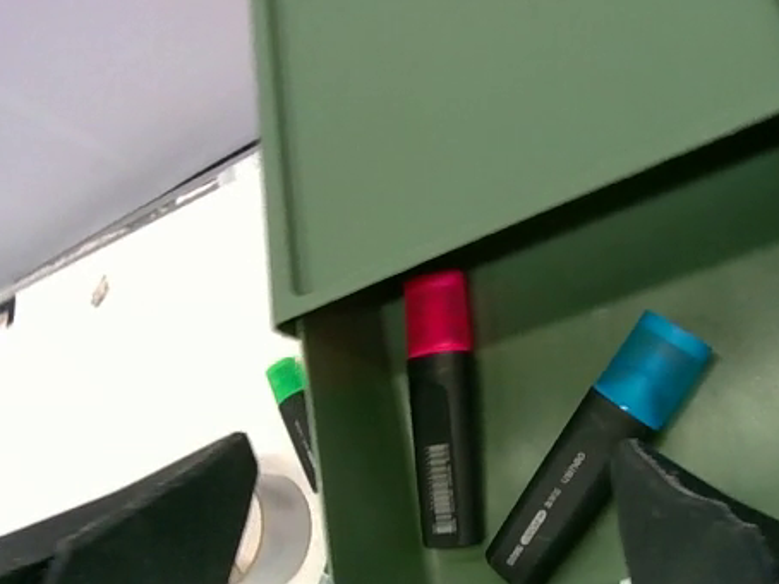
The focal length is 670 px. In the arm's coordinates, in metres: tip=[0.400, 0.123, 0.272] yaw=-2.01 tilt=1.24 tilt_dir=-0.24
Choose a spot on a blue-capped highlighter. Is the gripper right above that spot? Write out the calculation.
Blue-capped highlighter: at (659, 361)
Spot straight below the gripper: (576, 501)
Gap right in the image: about 0.032 m
Gap up in the image: about 0.043 m
Image right, in the arm's axes = (cos(yaw), sin(yaw)) = (cos(-2.01), sin(-2.01)) = (-0.425, -0.905)
Image up, in the arm's axes = (-sin(yaw), cos(yaw)) = (0.905, -0.425)
Move = gap right * image right + gap up * image up = 0.032 * (-0.425, -0.905) + 0.043 * (0.905, -0.425) = (0.025, -0.047) m
Target = tip + move = (0.400, 0.123) + (0.025, -0.047) = (0.425, 0.076) m
Length of the move = sqrt(0.025^2 + (-0.047)^2) = 0.053 m
Lined up (within 0.02 m)? 0.053 >= 0.02, so no
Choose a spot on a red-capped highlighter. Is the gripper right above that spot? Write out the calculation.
Red-capped highlighter: at (438, 315)
Spot straight below the gripper: (576, 501)
Gap right in the image: about -0.048 m
Gap up in the image: about 0.072 m
Image right, in the arm's axes = (cos(yaw), sin(yaw)) = (cos(-2.01), sin(-2.01)) = (-0.425, -0.905)
Image up, in the arm's axes = (-sin(yaw), cos(yaw)) = (0.905, -0.425)
Move = gap right * image right + gap up * image up = -0.048 * (-0.425, -0.905) + 0.072 * (0.905, -0.425) = (0.086, 0.013) m
Target = tip + move = (0.400, 0.123) + (0.086, 0.013) = (0.486, 0.136) m
Length of the move = sqrt(0.086^2 + 0.013^2) = 0.087 m
Lined up (within 0.02 m)? 0.087 >= 0.02, so no
